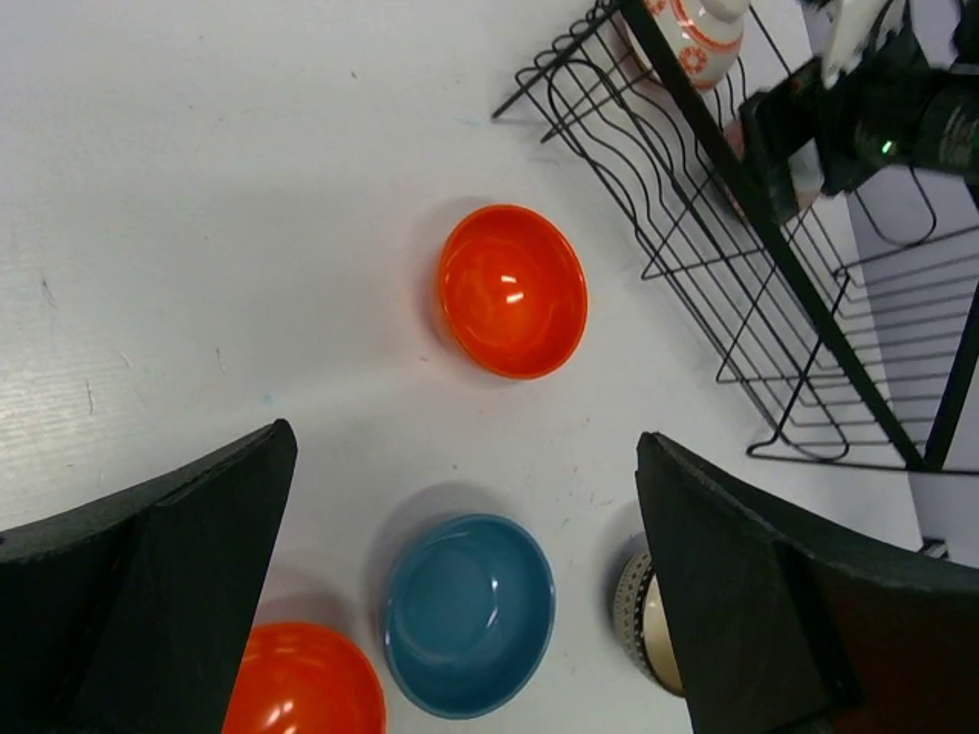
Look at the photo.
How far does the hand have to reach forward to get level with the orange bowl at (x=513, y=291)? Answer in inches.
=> Something like 8.7 in.
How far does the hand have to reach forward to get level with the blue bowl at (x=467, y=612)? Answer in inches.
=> Something like 1.8 in.
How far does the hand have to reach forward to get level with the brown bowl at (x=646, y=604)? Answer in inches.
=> Something like 2.2 in.
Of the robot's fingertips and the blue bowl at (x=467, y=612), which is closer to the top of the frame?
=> The robot's fingertips are closer to the top edge than the blue bowl at (x=467, y=612).
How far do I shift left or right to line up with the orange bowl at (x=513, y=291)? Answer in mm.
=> 21 mm to the right, roughly.
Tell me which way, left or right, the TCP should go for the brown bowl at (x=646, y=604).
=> Going by the photo, right.
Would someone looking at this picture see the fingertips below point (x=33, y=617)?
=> No.
